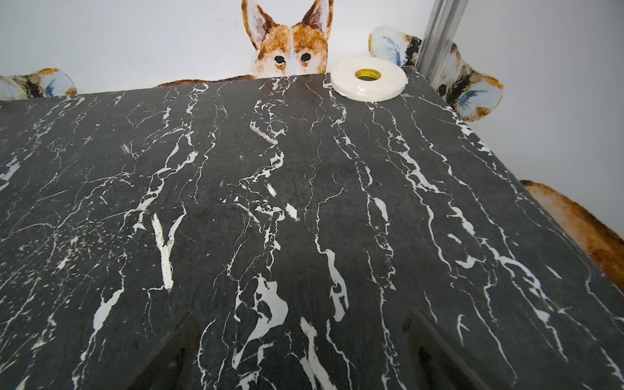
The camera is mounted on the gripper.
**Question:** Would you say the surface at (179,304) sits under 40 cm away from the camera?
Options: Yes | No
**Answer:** Yes

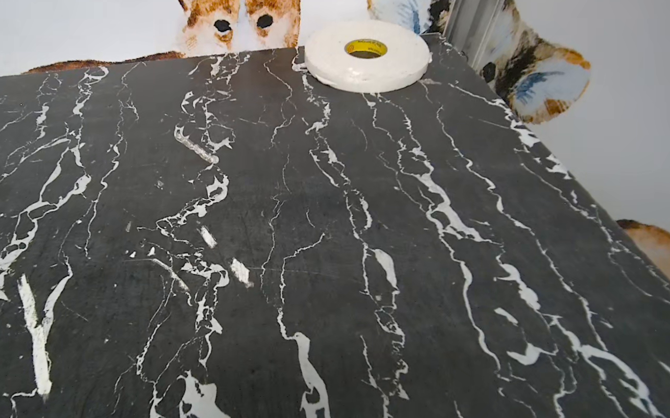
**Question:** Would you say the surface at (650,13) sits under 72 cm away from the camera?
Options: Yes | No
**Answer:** Yes

